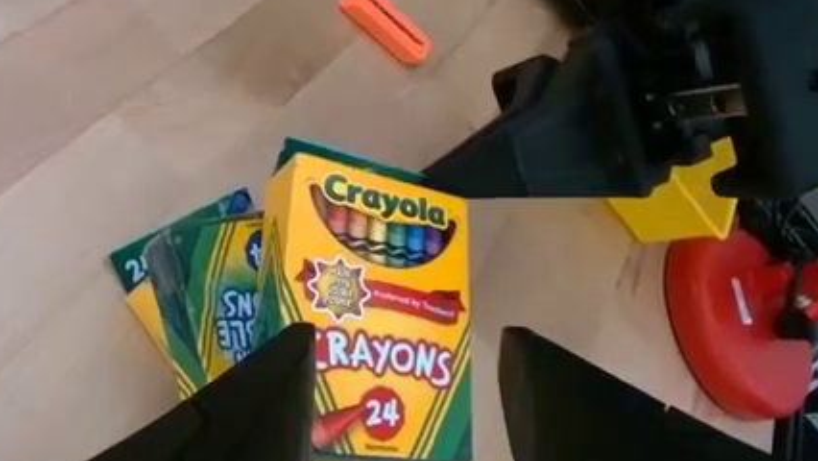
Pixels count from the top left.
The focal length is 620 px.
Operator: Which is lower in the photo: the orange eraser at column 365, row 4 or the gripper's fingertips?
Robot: In the photo, the gripper's fingertips appear lower than the orange eraser at column 365, row 4.
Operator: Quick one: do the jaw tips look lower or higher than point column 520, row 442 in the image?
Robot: The jaw tips are higher in the image.
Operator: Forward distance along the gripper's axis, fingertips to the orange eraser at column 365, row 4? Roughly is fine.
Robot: Estimated 29 cm.
